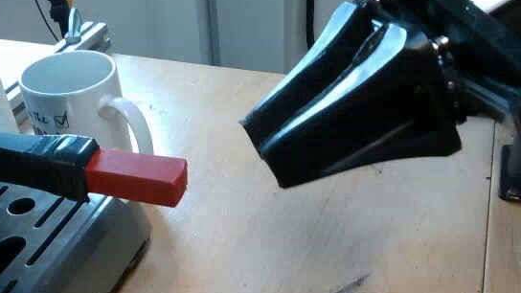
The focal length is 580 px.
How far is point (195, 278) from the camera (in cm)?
42.8
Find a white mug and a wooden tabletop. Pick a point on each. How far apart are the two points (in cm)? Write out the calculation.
White mug: at (71, 93), depth ≈ 45.7 cm
Wooden tabletop: at (291, 284), depth ≈ 41.7 cm
Offset across the image ≈ 22.3 cm
Depth offset = 45.7 - 41.7 = 4.0 cm
Distance = √(offset across the image² + depth offset²) = √(22.3² + 4.0²) = 22.7 cm
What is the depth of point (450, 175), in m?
0.501
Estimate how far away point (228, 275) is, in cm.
42.8
